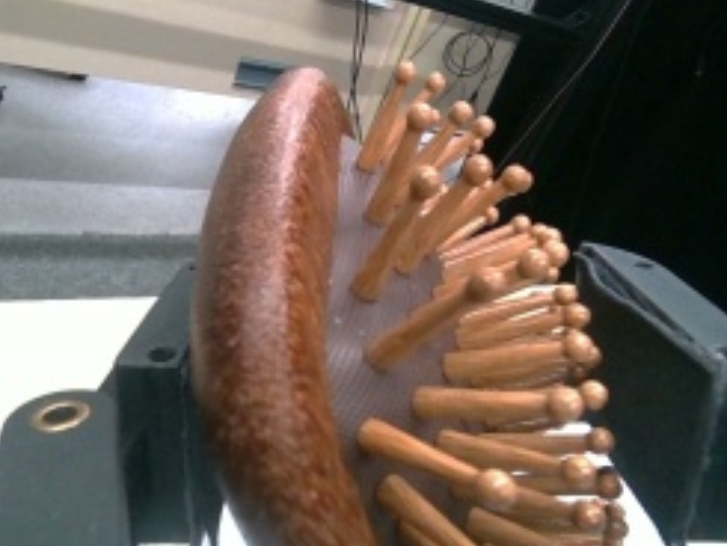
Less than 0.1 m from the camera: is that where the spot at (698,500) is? Yes
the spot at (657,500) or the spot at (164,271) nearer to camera spot at (657,500)
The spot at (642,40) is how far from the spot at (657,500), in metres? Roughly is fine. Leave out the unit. 1.4
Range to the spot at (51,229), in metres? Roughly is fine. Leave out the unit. 1.3
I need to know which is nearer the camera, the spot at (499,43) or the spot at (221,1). spot at (221,1)
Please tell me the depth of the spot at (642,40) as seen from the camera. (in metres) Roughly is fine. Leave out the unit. 1.3
